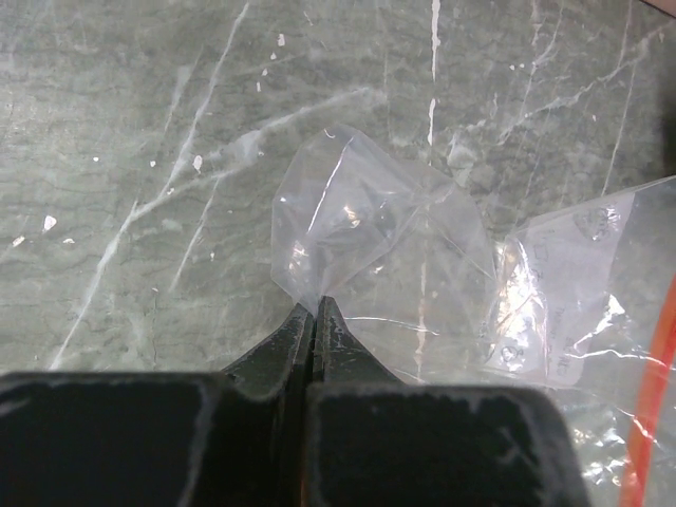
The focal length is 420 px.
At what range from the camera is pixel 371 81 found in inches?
9.54

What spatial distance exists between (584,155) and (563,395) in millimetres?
184

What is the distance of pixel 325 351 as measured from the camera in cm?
9.2

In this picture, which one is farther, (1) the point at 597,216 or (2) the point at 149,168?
(1) the point at 597,216

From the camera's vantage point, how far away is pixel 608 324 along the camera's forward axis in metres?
0.316

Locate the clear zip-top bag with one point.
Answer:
(370, 227)

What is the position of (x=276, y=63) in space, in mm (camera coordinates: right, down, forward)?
(-32, -102, 218)

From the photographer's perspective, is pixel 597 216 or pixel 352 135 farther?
pixel 597 216

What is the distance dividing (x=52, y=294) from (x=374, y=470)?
7.30 inches

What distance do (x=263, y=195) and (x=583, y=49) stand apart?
11.74 inches

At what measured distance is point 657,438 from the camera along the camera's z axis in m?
0.330

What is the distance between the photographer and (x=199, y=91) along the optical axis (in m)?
0.200

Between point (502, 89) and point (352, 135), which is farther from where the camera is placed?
point (502, 89)

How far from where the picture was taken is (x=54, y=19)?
17.6 centimetres

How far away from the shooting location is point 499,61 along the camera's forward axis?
288 millimetres

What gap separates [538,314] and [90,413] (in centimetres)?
30.1

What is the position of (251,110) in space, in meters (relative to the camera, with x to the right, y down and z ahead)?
(-0.043, -0.075, 0.211)

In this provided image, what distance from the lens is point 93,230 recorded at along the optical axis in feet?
0.583
